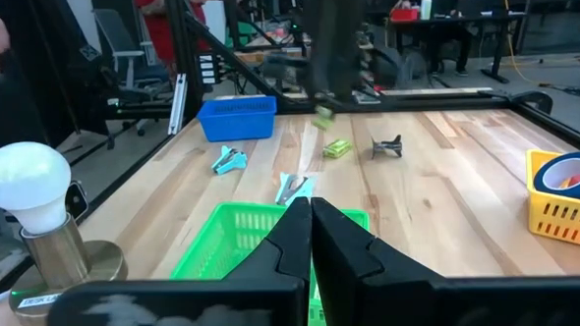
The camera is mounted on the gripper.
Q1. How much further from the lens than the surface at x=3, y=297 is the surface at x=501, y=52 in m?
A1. 3.25 meters

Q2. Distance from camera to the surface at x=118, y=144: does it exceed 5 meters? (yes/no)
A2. No

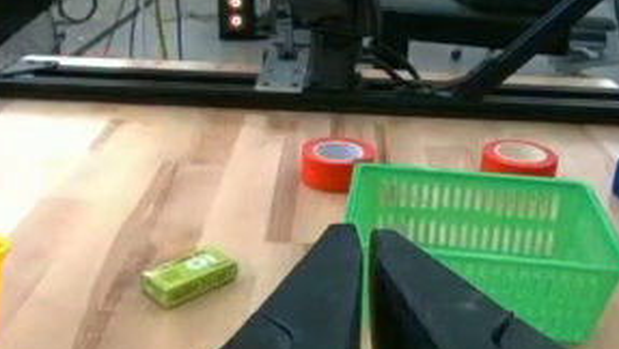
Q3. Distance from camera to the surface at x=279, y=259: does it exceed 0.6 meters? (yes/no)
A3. No

